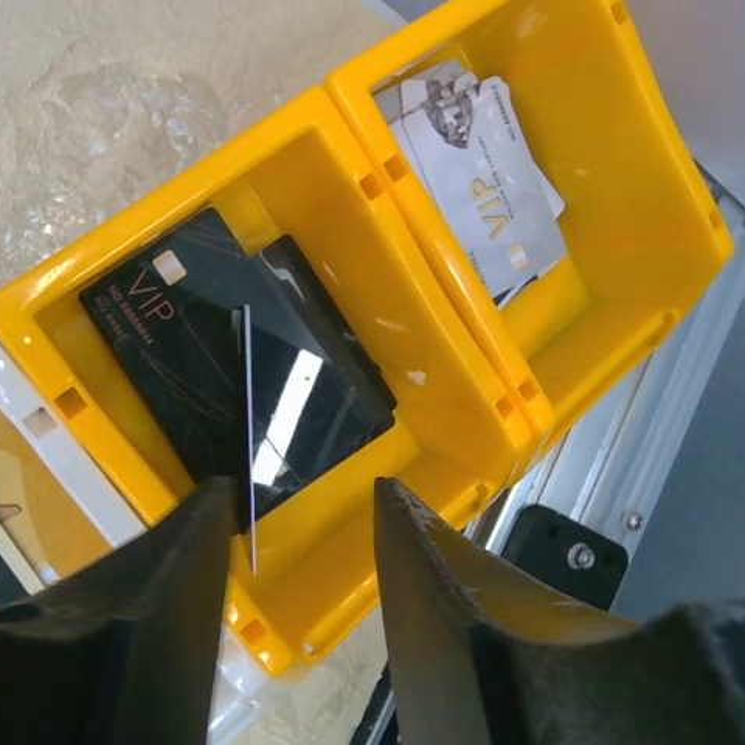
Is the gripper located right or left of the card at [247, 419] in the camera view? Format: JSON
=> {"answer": "right"}
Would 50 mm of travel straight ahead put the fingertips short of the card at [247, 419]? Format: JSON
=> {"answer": true}
